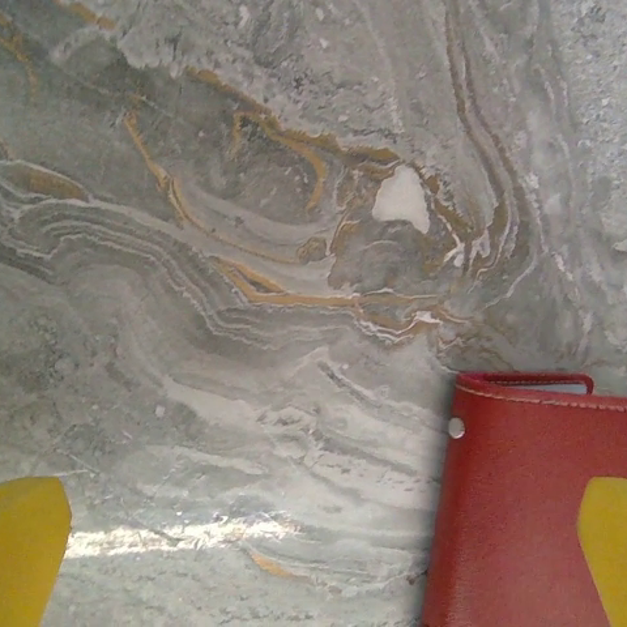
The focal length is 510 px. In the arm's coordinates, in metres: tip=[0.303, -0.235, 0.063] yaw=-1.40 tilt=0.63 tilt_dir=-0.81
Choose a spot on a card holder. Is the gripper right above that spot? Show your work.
Card holder: pixel (557, 503)
Spot straight below the gripper: (228, 430)
Offset right in the image: about 0.095 m
Offset up in the image: about -0.032 m
Image right, in the arm's axes = (cos(yaw), sin(yaw)) = (cos(-1.40), sin(-1.40)) = (0.170, -0.985)
Image up, in the arm's axes = (-sin(yaw), cos(yaw)) = (0.985, 0.170)
Move = offset right * image right + offset up * image up = 0.095 * (0.170, -0.985) + (-0.032) * (0.985, 0.170) = (-0.015, -0.099) m
New position = tip + move = (0.303, -0.235) + (-0.015, -0.099) = (0.288, -0.334) m
Distance to move = sqrt((-0.015)^2 + (-0.099)^2) = 0.100 m
Lined up (within 0.02 m)? 0.100 >= 0.02, so no
